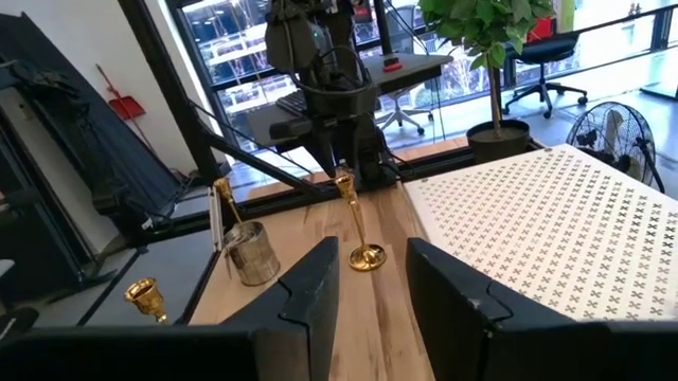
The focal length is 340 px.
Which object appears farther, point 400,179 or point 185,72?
point 185,72

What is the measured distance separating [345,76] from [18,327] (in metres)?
1.421

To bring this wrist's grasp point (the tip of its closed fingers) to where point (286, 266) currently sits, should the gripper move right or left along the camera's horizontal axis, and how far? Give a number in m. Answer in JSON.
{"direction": "left", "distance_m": 0.122}

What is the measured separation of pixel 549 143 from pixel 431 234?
105.85 inches

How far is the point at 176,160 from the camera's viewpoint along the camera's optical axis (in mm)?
3871

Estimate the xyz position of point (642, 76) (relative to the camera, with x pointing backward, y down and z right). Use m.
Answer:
(-3.169, -1.069, 2.766)

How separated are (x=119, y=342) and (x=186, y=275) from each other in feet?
2.530

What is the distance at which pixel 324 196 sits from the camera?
0.833 m

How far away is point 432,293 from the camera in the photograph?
0.082m

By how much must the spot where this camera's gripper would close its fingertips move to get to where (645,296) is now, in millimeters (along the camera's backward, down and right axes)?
(-137, 58, 206)

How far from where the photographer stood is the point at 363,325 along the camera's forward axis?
481 mm

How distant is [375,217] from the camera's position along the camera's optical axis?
718 mm

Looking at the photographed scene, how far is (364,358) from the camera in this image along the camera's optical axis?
1.429 ft

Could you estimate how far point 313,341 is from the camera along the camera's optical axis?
63mm

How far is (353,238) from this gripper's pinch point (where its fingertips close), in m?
0.568

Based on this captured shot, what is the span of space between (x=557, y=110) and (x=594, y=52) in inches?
41.77

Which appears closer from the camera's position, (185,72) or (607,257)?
(607,257)

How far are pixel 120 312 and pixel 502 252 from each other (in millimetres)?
2448

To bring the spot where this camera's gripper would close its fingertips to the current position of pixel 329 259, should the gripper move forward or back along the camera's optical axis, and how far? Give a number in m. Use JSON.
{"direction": "back", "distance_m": 0.023}

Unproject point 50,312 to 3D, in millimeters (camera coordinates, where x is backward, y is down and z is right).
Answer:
(-2378, 851, -2068)

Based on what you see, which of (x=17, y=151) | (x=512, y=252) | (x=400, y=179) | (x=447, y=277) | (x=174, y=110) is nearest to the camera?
(x=447, y=277)

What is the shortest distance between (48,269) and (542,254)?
10.804ft

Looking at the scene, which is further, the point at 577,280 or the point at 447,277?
the point at 577,280

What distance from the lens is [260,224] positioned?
2.067 ft

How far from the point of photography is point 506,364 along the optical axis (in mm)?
53

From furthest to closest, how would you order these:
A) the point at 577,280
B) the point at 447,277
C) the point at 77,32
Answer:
the point at 77,32 > the point at 577,280 > the point at 447,277

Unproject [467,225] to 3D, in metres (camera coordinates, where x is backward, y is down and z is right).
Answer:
(-0.368, 0.037, 0.131)
